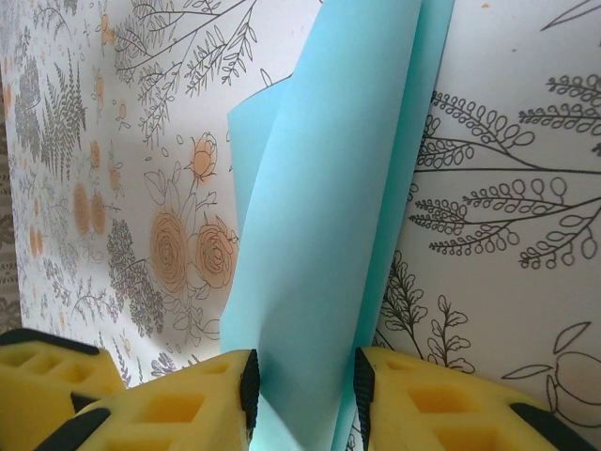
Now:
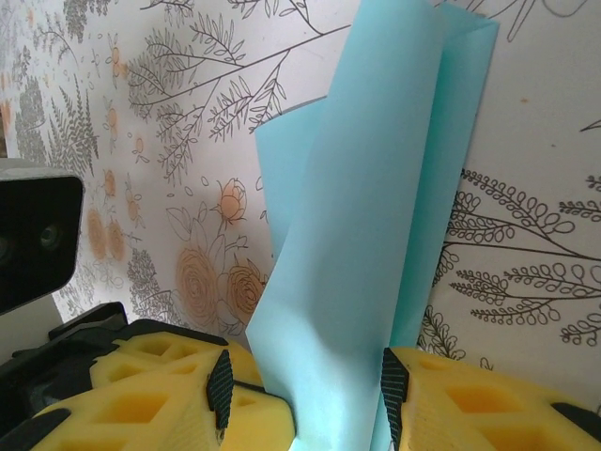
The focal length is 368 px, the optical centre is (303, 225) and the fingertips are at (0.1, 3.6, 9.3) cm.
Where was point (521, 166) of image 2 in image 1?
[481, 78]
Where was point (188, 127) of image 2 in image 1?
[166, 85]
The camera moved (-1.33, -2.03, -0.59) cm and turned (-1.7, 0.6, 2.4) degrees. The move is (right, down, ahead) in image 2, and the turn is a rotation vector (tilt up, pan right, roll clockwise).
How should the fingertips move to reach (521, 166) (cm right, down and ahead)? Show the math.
Same point in image 1: (481, 78)
Lens distortion: small
Corrected for the turn = (481, 78) rotated by (1.7, -0.6, -2.4) degrees = (472, 59)
Disparity in y = 59 - 166 = -107 px
Pixels from centre = 59 - 225 = -166 px
Depth = (focal length * move down - pixels from centre * move ahead) / disparity = (368 * (-2.03) - (-166) * (-0.59)) / (-107) = (-747.04 - 97.94) / (-107) = -844.98 / (-107) = 7.9 cm
Right of the camera = (x - centre x) * depth / focal length = (521 - 303) * 7.9 / 368 = 4.7 cm
Down from the camera = (y - centre y) * depth / focal length = (166 - 225) * 7.9 / 368 = -1.3 cm
Offset = (right, down, depth) - fingertips = (4.7, -1.3, 7.9) - (0.1, 3.6, 9.3) = (4.6, -4.9, -1.4) cm
Is that point where the fingertips would close? no
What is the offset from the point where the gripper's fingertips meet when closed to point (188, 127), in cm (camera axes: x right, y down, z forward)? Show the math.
Same point in image 1: (166, 85)
Lens distortion: small
Corrected for the turn = (166, 85) rotated by (1.7, -0.6, -2.4) degrees = (154, 78)
Disparity in y = 78 - 127 = -49 px
Pixels from centre = 78 - 225 = -147 px
Depth = (focal length * move down - pixels from centre * move ahead) / disparity = (368 * (-2.03) - (-147) * (-0.59)) / (-49) = (-747.04 - 86.73) / (-49) = -833.77 / (-49) = 17.0 cm
Right of the camera = (x - centre x) * depth / focal length = (188 - 303) * 17.0 / 368 = -5.3 cm
Down from the camera = (y - centre y) * depth / focal length = (127 - 225) * 17.0 / 368 = -4.5 cm
Offset = (right, down, depth) - fingertips = (-5.3, -4.5, 17.0) - (0.1, 3.6, 9.3) = (-5.4, -8.1, 7.7) cm
Is that point where the fingertips would close? no
